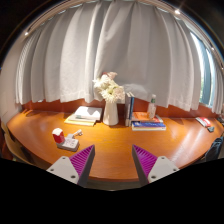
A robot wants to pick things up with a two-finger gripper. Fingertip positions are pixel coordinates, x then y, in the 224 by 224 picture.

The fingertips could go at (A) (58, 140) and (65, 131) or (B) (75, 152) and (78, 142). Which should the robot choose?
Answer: A

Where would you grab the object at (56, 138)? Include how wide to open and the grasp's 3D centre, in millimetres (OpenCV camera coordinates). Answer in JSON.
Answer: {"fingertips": [[51, 137], [65, 133]], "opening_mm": 90, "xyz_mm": [-307, 138, 417]}

